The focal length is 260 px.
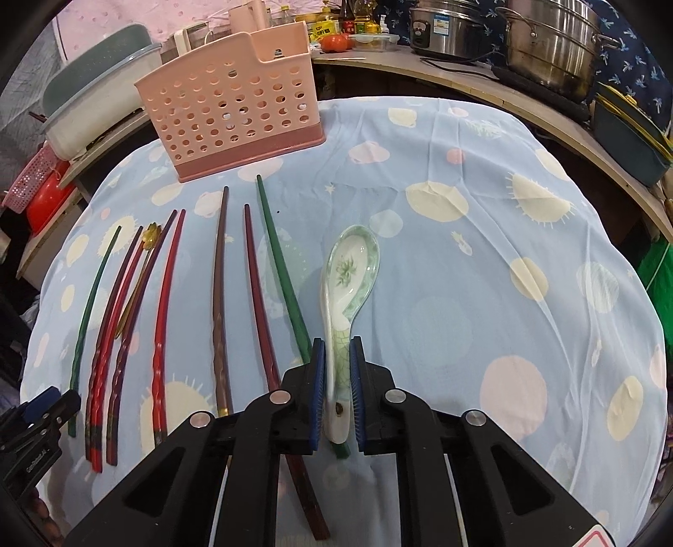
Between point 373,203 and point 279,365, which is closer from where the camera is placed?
point 279,365

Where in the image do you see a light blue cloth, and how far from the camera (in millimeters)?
(484,252), 160 millimeters

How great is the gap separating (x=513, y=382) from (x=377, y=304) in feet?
0.307

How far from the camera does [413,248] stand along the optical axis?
16.9 cm

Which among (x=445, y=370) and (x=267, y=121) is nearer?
(x=445, y=370)

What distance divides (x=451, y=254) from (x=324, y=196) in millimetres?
109

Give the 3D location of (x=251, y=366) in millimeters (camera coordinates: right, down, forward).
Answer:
(-49, 47, 137)

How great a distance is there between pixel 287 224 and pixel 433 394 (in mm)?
153

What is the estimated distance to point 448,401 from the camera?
115mm

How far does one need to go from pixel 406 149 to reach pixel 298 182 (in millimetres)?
116

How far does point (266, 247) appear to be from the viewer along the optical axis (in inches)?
7.22

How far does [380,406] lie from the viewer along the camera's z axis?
71mm

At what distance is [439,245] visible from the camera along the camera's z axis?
0.168 metres

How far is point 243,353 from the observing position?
0.464 feet

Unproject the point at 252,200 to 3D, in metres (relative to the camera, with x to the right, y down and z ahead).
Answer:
(-0.076, -0.073, 0.215)

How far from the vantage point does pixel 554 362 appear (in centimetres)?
11.2

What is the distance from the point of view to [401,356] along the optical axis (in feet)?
0.434

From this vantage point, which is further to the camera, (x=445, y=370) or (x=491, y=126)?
(x=491, y=126)
